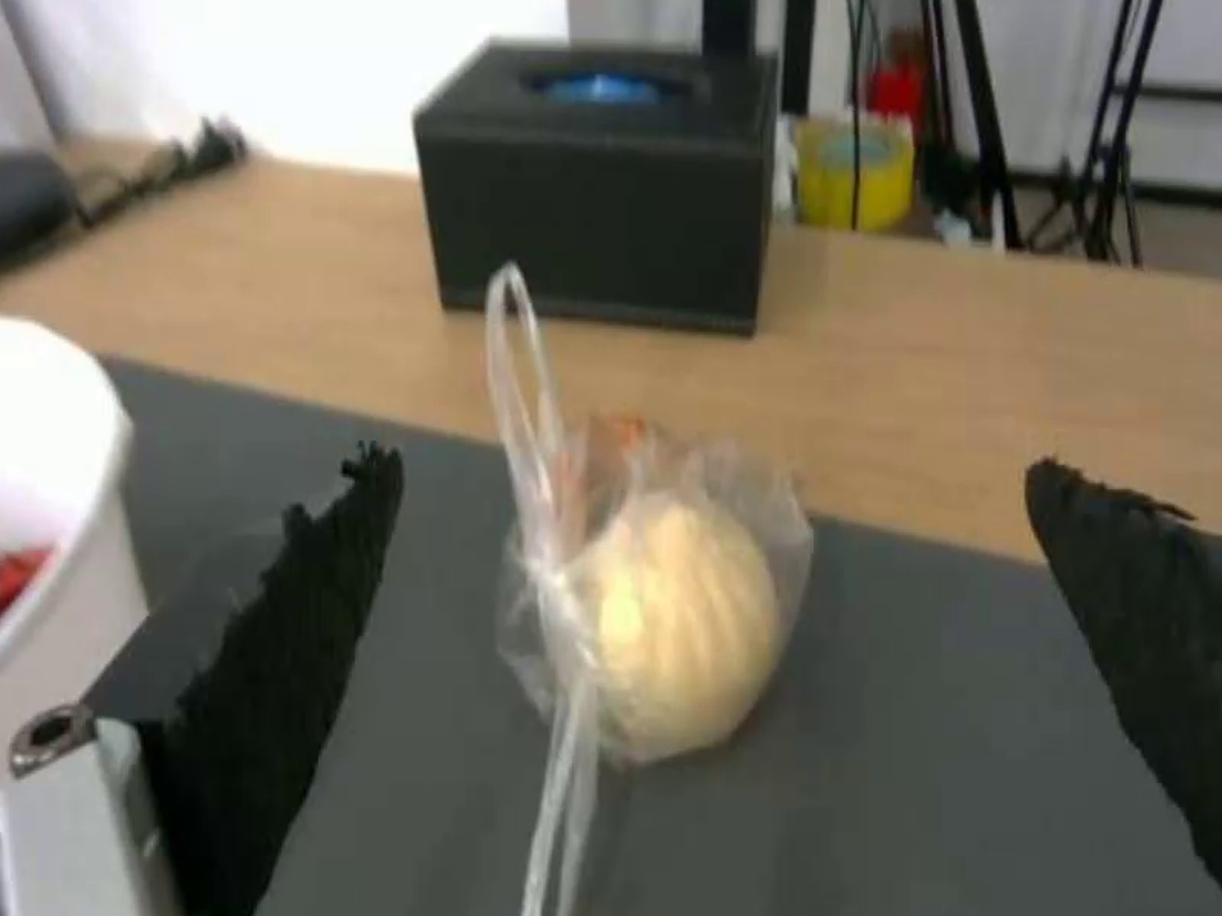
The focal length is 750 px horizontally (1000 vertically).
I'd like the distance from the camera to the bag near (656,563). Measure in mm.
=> 259mm
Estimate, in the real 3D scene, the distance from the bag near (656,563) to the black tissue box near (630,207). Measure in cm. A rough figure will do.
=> 21cm
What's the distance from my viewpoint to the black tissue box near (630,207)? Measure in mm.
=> 422mm
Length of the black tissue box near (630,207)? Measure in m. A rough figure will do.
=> 0.20m
